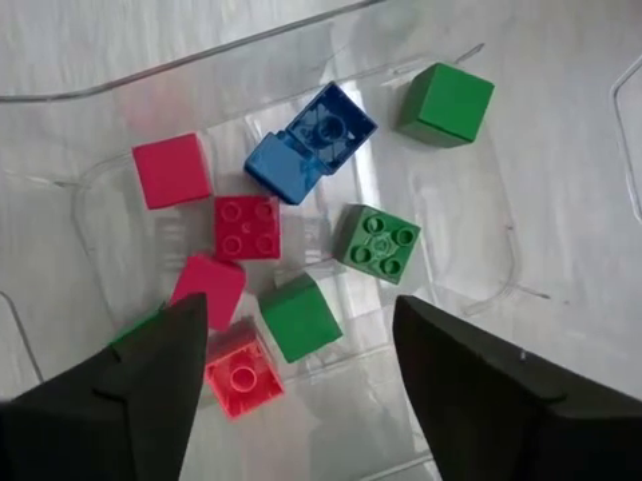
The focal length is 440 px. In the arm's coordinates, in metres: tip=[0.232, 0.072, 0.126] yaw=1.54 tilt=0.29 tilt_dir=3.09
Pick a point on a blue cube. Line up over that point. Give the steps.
Blue cube: pixel (309, 143)
Where the gripper would land: (279, 258)
Error right in the image ≈ 0.012 m
Error up in the image ≈ 0.058 m
Image right, in the arm's axes = (cos(yaw), sin(yaw)) = (cos(1.54), sin(1.54)) = (0.031, 1.000)
Image up, in the arm's axes = (-sin(yaw), cos(yaw)) = (-1.000, 0.031)
Move = error right × image right + error up × image up = 0.012 × (0.031, 1.000) + 0.058 × (-1.000, 0.031) = (-0.058, 0.014) m
Target = tip + move = (0.232, 0.072) + (-0.058, 0.014) = (0.174, 0.086) m
Distance to move = √((-0.058)² + 0.014²) = 0.060 m
Lined up to begin with (within 0.02 m)? 0.060 ≥ 0.02, so no
